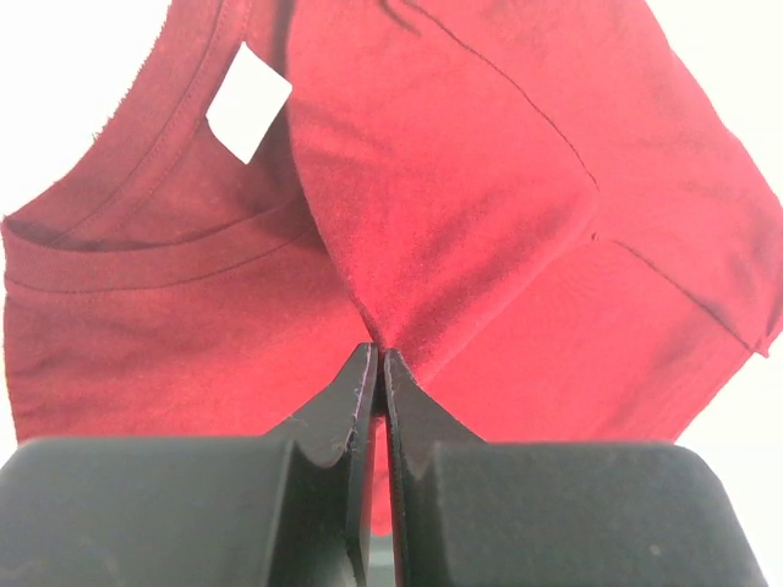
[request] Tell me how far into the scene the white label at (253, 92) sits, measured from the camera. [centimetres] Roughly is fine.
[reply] 18 centimetres.
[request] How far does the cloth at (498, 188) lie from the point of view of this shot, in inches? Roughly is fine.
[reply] 10 inches.
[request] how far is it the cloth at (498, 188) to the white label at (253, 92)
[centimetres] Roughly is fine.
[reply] 13 centimetres.
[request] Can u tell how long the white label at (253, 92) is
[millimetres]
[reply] 34 millimetres.
